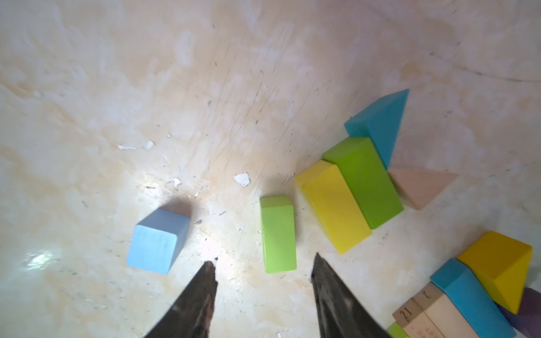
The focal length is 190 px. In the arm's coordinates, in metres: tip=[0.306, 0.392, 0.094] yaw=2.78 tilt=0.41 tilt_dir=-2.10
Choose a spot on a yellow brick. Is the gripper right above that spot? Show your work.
Yellow brick: at (331, 204)
Going straight down, the gripper lands at: (260, 229)
Gap right in the picture ≈ 0.053 m
Gap up in the picture ≈ 0.019 m
Picture right, in the arm's axes = (cos(yaw), sin(yaw)) = (cos(2.78), sin(2.78)) = (-0.935, 0.354)
Picture up, in the arm's axes = (-sin(yaw), cos(yaw)) = (-0.354, -0.935)
Move = gap right × picture right + gap up × picture up = 0.053 × (-0.935, 0.354) + 0.019 × (-0.354, -0.935) = (-0.056, 0.001) m
Target = tip + move = (0.306, 0.392) + (-0.056, 0.001) = (0.250, 0.393) m
Distance to move = √((-0.056)² + 0.001²) = 0.056 m
Lined up (within 0.02 m)? 0.056 ≥ 0.02, so no
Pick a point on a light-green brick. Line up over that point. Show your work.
Light-green brick: at (277, 233)
Going straight down, the gripper lands at: (260, 229)
Gap right in the picture ≈ 0.013 m
Gap up in the picture ≈ -0.004 m
Picture right, in the arm's axes = (cos(yaw), sin(yaw)) = (cos(2.78), sin(2.78)) = (-0.935, 0.354)
Picture up, in the arm's axes = (-sin(yaw), cos(yaw)) = (-0.354, -0.935)
Move = gap right × picture right + gap up × picture up = 0.013 × (-0.935, 0.354) + (-0.004) × (-0.354, -0.935) = (-0.011, 0.008) m
Target = tip + move = (0.306, 0.392) + (-0.011, 0.008) = (0.295, 0.400) m
Distance to move = √((-0.011)² + 0.008²) = 0.014 m
Already lined up (within 0.02 m)? 0.014 < 0.02, so yes
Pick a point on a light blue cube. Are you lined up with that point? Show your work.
Light blue cube: at (158, 239)
Going straight down, the gripper lands at: (260, 229)
Gap right in the picture ≈ -0.074 m
Gap up in the picture ≈ -0.003 m
Picture right, in the arm's axes = (cos(yaw), sin(yaw)) = (cos(2.78), sin(2.78)) = (-0.935, 0.354)
Picture up, in the arm's axes = (-sin(yaw), cos(yaw)) = (-0.354, -0.935)
Move = gap right × picture right + gap up × picture up = -0.074 × (-0.935, 0.354) + (-0.003) × (-0.354, -0.935) = (0.070, -0.023) m
Target = tip + move = (0.306, 0.392) + (0.070, -0.023) = (0.376, 0.369) m
Distance to move = √(0.070² + (-0.023)²) = 0.074 m
Lined up (within 0.02 m)? 0.074 ≥ 0.02, so no
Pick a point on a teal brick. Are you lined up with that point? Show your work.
Teal brick: at (468, 298)
Going straight down, the gripper lands at: (260, 229)
Gap right in the picture ≈ 0.191 m
Gap up in the picture ≈ -0.070 m
Picture right, in the arm's axes = (cos(yaw), sin(yaw)) = (cos(2.78), sin(2.78)) = (-0.935, 0.354)
Picture up, in the arm's axes = (-sin(yaw), cos(yaw)) = (-0.354, -0.935)
Move = gap right × picture right + gap up × picture up = 0.191 × (-0.935, 0.354) + (-0.070) × (-0.354, -0.935) = (-0.154, 0.133) m
Target = tip + move = (0.306, 0.392) + (-0.154, 0.133) = (0.152, 0.525) m
Distance to move = √((-0.154)² + 0.133²) = 0.203 m
Lined up (within 0.02 m)? 0.203 ≥ 0.02, so no
